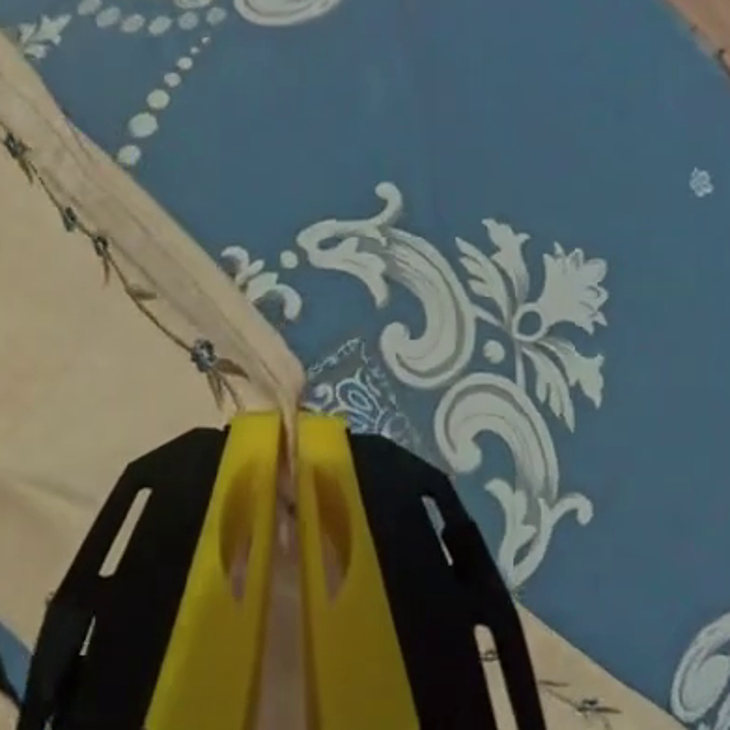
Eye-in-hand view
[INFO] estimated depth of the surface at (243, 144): 33.2 cm.
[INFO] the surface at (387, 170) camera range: 34.5 cm.
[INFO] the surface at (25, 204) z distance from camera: 29.9 cm.
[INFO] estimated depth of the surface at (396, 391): 32.0 cm.
